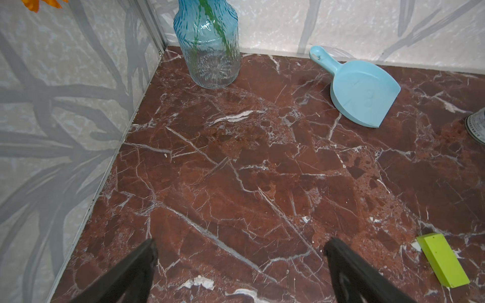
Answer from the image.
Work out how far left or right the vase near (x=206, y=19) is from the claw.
About 6.3 cm to the left, I think.
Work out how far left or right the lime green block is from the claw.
About 27.8 cm to the right, I think.
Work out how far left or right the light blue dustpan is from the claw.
About 27.6 cm to the right, I think.
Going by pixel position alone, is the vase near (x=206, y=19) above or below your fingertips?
In the shot, the vase near (x=206, y=19) is above the fingertips.
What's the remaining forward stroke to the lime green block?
Roughly 10.3 cm.
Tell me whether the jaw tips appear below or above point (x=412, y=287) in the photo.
The jaw tips appear above point (x=412, y=287) in the photo.
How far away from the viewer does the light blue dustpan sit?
Estimated at 38.0 cm.
